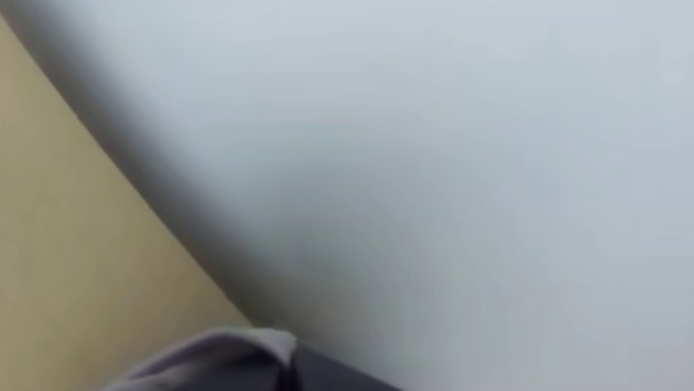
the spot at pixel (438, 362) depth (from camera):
81.4 centimetres
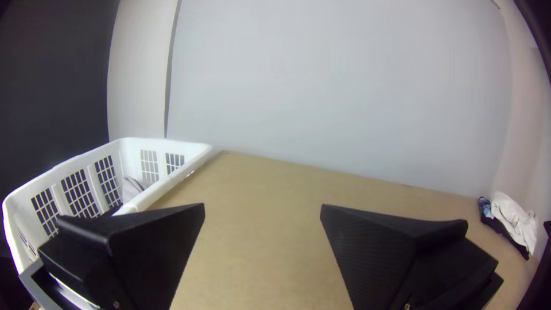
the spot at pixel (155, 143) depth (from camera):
58.0 centimetres
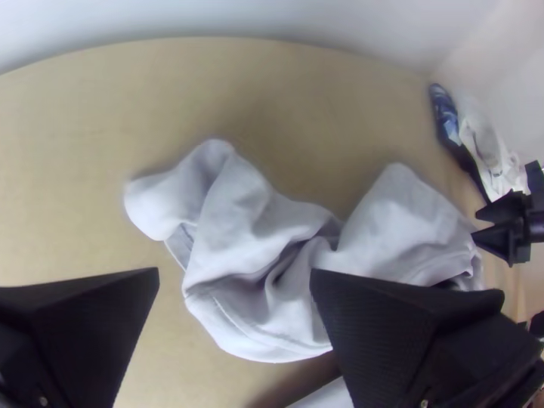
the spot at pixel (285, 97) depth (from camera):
28.7 centimetres
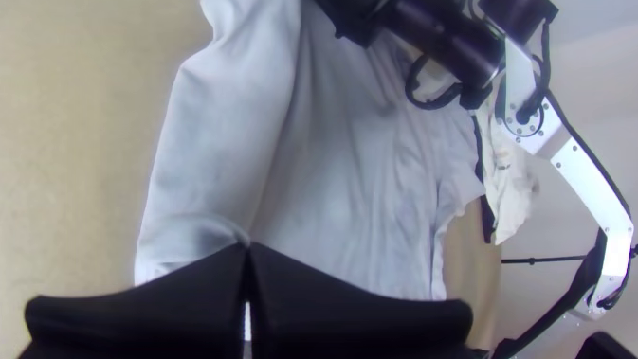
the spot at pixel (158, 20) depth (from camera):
19.4 centimetres
